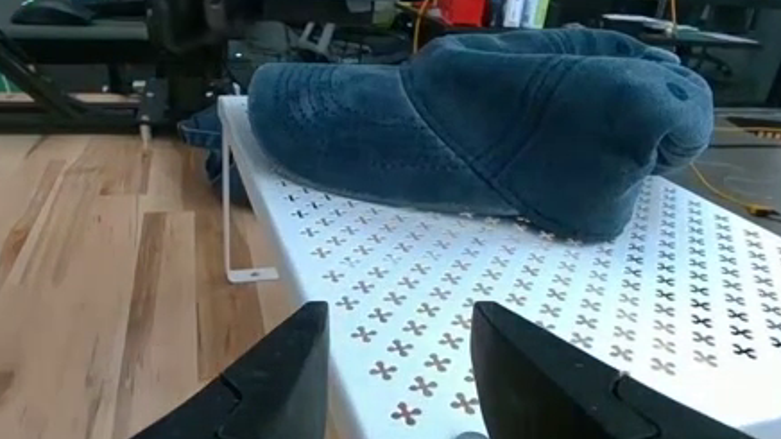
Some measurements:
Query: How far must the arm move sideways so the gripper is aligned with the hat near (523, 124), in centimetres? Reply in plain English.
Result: Relative to the jaws, the side-to-side position of the hat near (523, 124) is 6.2 cm right.
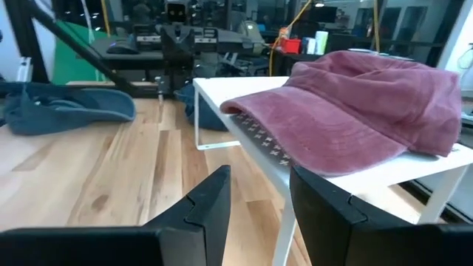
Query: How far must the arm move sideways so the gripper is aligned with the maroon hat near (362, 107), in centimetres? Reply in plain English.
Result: Relative to the jaws, the side-to-side position of the maroon hat near (362, 107) is 9.4 cm right.
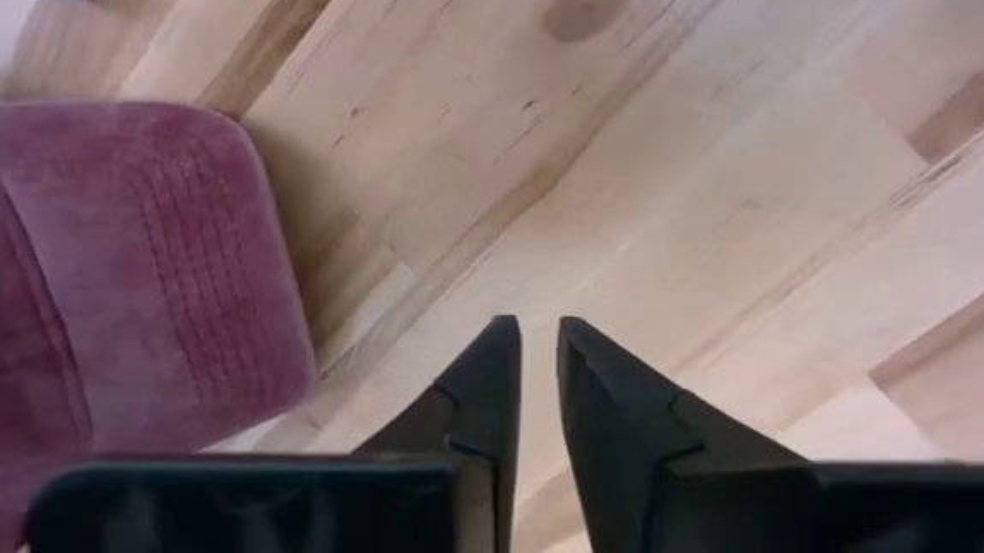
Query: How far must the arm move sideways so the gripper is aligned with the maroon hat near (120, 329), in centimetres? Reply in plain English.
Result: Relative to the jaws, the side-to-side position of the maroon hat near (120, 329) is 13.3 cm left.
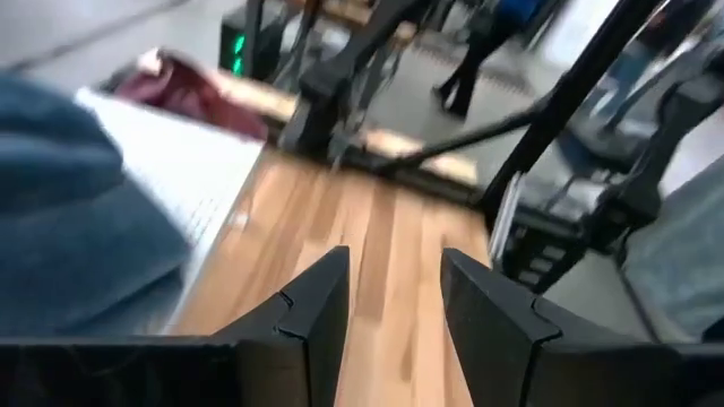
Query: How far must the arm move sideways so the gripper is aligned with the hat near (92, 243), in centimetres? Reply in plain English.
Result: Relative to the jaws, the side-to-side position of the hat near (92, 243) is 19.2 cm left.
